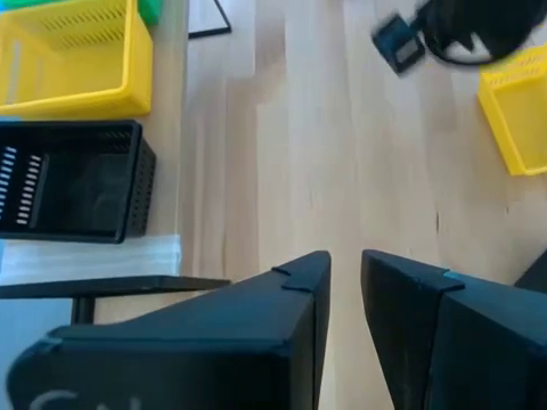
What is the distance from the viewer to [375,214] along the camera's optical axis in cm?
49.0

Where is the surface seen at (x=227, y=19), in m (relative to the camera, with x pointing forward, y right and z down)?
(0.604, -0.073, -0.299)

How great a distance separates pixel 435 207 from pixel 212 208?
1.021ft

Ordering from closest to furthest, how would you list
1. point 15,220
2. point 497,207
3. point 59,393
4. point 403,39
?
point 59,393, point 403,39, point 15,220, point 497,207

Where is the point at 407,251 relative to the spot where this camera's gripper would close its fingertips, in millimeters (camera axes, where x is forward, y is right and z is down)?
(362, 156, 41)

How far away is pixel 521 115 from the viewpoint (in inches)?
18.69

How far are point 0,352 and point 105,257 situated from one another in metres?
1.46

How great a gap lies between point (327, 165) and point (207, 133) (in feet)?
0.62

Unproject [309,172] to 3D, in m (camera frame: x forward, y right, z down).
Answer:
(0.523, 0.052, -0.046)

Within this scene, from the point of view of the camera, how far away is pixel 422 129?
1.649 feet

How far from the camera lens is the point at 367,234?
1.597ft

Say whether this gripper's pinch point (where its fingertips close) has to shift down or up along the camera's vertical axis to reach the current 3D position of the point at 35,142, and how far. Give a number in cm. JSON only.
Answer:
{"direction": "up", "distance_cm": 8.5}

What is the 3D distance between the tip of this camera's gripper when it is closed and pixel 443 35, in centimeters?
30.2

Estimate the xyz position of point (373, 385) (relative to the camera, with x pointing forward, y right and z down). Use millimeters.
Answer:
(442, 123, 224)

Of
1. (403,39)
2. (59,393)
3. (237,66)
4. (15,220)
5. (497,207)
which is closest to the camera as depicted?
(59,393)

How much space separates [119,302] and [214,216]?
18.0 cm

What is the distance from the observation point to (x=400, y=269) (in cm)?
8.0

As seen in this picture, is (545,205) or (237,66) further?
(237,66)

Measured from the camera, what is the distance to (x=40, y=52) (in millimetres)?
445

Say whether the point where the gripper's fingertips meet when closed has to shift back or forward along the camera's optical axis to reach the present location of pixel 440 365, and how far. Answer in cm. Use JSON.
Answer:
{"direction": "back", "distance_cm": 5.3}

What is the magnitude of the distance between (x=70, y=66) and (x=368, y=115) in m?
0.38

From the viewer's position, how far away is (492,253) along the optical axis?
1.466ft

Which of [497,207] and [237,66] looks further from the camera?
[237,66]

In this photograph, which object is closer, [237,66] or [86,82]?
[86,82]

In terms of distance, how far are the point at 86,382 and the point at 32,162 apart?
45.4 centimetres

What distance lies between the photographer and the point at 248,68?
58.4cm

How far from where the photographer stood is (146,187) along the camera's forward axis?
37.8 centimetres
